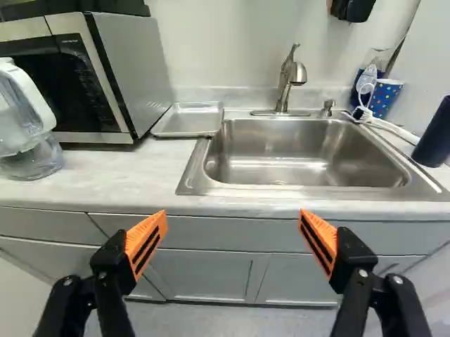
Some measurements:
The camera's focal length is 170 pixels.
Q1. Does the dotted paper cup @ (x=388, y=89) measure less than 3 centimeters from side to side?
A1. nope

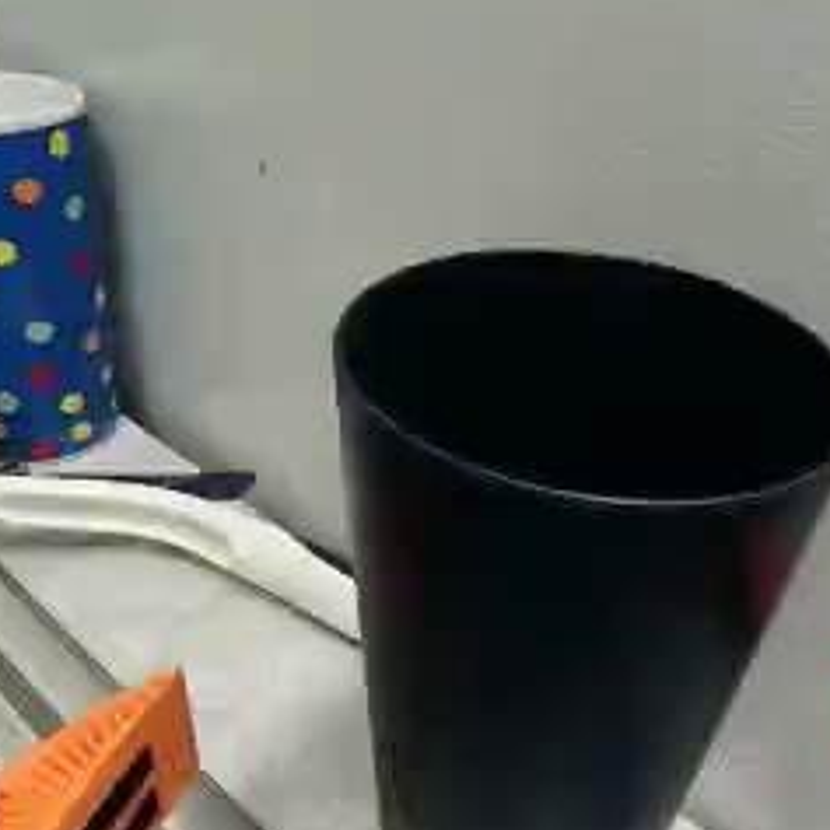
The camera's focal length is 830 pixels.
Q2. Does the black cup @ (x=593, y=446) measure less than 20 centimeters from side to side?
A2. yep

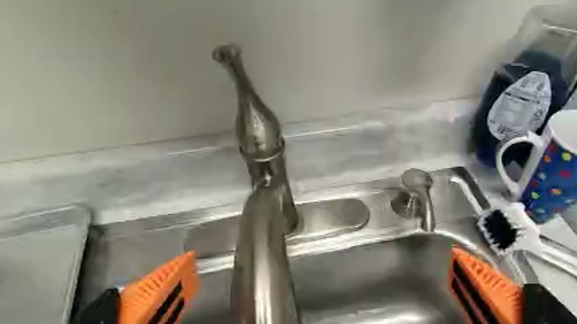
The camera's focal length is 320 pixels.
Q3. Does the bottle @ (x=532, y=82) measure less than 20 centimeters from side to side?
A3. yep

